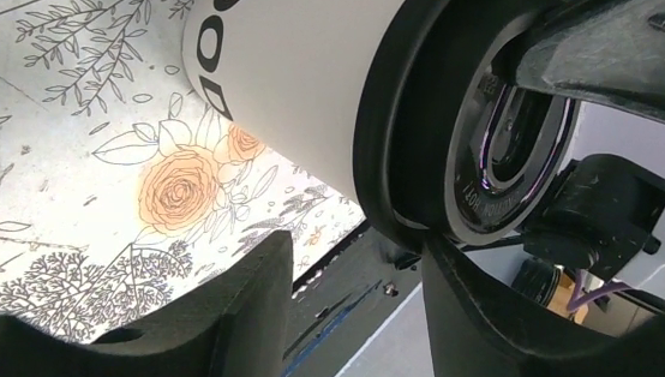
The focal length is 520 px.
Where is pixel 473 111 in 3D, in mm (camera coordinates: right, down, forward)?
(36, -20, 128)

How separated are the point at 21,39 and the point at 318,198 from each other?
0.179 m

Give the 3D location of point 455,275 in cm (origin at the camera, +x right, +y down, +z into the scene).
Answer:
(2.5, 1.8, 10.3)

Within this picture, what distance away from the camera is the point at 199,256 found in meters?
0.253

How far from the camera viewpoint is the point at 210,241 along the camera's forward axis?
0.835 feet

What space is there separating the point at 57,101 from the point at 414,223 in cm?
12.4

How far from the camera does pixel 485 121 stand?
13.2 cm

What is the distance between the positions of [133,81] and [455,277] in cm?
14.3

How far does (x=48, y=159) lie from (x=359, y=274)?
0.242 m

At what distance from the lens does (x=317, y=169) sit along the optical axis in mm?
152

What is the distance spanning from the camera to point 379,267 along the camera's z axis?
15.65 inches

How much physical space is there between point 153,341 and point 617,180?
14.91 inches

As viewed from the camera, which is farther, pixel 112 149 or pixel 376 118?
pixel 112 149

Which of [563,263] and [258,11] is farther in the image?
[563,263]

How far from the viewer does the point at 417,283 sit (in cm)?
46.2

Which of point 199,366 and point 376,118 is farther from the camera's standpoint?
point 376,118

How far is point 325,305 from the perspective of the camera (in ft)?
1.190

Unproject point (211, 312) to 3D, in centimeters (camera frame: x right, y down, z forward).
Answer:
(-2.0, 2.0, 8.7)

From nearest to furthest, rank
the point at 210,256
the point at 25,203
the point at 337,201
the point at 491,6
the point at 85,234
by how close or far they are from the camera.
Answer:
1. the point at 491,6
2. the point at 25,203
3. the point at 85,234
4. the point at 210,256
5. the point at 337,201

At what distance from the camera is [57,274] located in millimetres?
201

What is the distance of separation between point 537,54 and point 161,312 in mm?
99

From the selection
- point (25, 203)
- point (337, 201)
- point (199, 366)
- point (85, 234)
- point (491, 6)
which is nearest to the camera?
point (199, 366)

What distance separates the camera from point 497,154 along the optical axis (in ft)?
0.471
